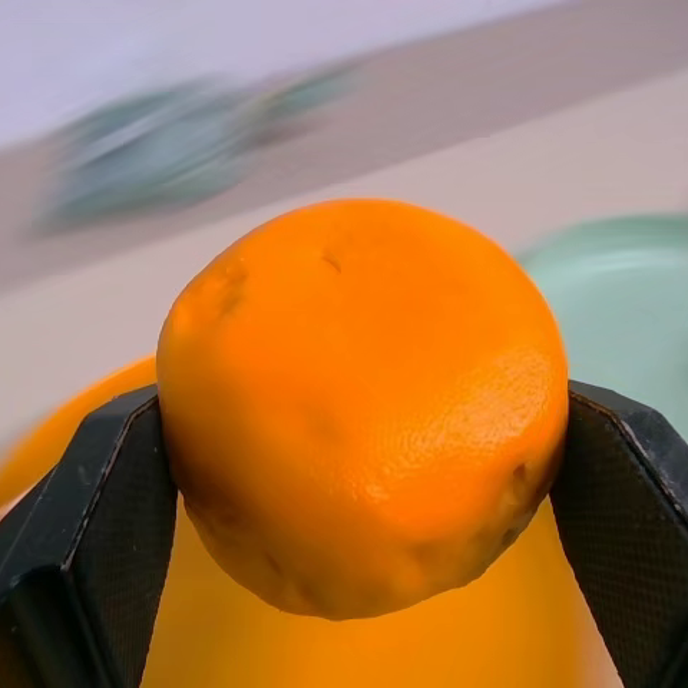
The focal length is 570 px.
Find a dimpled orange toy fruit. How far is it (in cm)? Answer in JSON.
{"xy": [361, 369], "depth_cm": 7.4}
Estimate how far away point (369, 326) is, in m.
0.077
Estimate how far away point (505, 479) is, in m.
0.073
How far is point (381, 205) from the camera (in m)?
0.092
